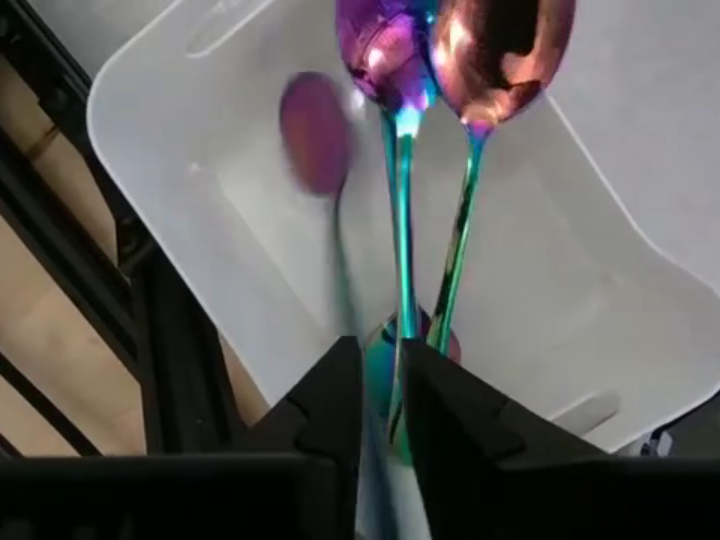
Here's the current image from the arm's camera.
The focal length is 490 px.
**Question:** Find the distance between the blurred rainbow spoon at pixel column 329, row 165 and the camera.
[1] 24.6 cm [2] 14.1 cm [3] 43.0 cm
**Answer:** [1]

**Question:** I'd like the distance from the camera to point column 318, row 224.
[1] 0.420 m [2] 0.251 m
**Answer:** [2]

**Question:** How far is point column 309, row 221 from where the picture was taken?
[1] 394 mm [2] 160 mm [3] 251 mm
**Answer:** [3]

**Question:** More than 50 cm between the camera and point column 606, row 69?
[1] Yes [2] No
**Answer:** [2]

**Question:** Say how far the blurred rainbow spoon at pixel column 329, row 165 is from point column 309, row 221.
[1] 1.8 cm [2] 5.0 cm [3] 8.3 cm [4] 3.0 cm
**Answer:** [4]

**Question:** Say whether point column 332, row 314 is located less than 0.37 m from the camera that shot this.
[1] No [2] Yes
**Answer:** [2]

